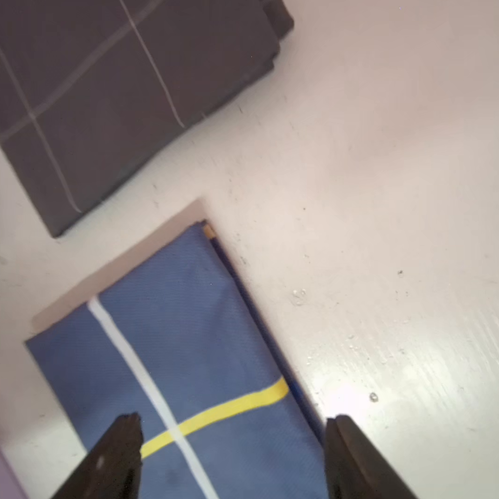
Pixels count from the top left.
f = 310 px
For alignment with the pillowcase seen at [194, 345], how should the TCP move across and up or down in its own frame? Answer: 0.035 meters to the left, 0.058 meters down
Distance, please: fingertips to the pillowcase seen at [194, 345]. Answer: 0.123 meters
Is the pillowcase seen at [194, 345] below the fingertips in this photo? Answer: no
